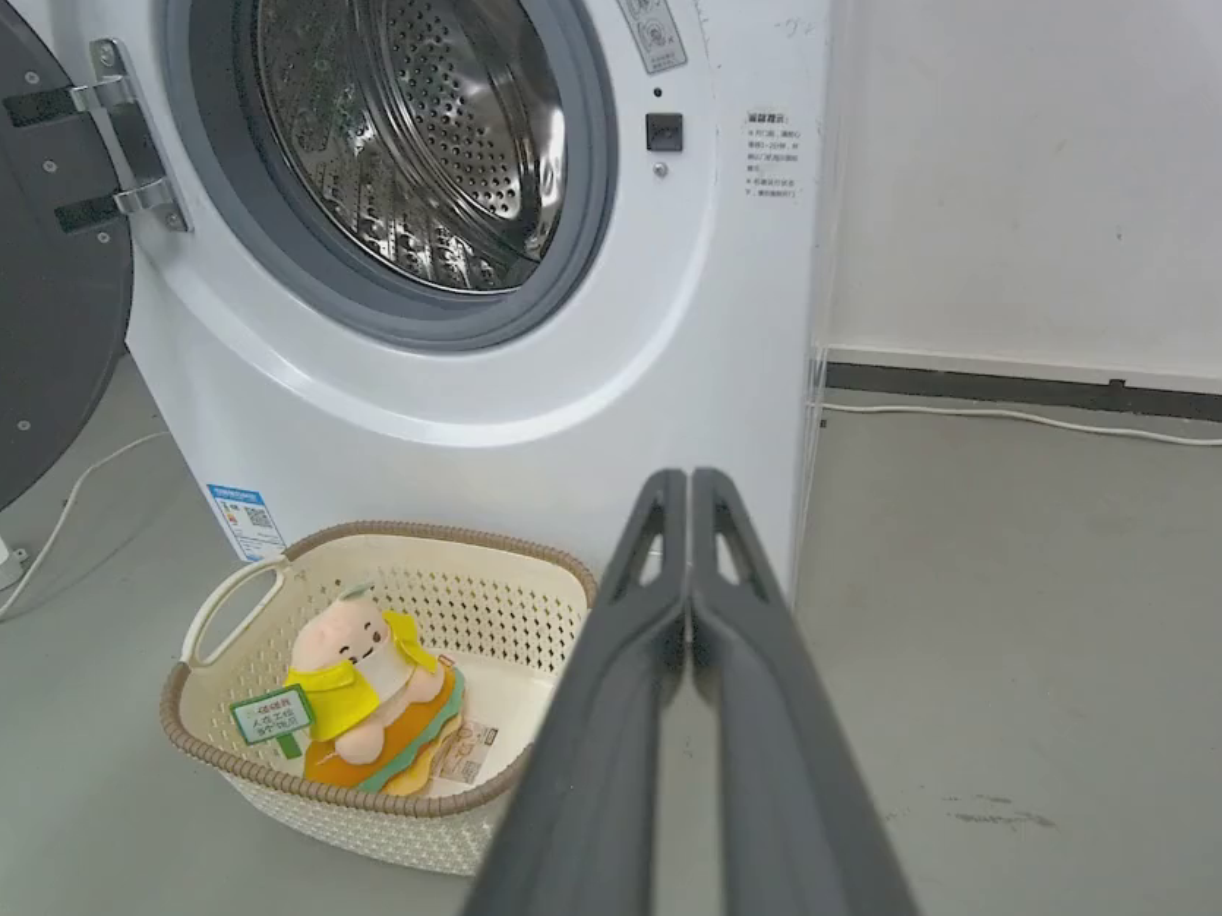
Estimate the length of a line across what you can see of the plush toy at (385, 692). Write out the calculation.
Physical span ≈ 14.0 cm
Opposite edges: (288, 670), (460, 709)
Span in pixels = √((460 − 288)² + (709 − 670)²) = 176 px
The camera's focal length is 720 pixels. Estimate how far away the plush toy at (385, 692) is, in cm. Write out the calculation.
Depth = focal length × physical span ÷ span in pixels = 720 × 14.0 ÷ 176 = 57.3 cm
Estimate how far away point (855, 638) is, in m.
0.714
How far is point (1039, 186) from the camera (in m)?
0.862
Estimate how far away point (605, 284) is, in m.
0.502
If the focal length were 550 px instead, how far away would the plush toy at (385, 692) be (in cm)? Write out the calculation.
Depth = focal length × physical span ÷ span in pixels = 550 × 14.0 ÷ 176 = 43.8 cm
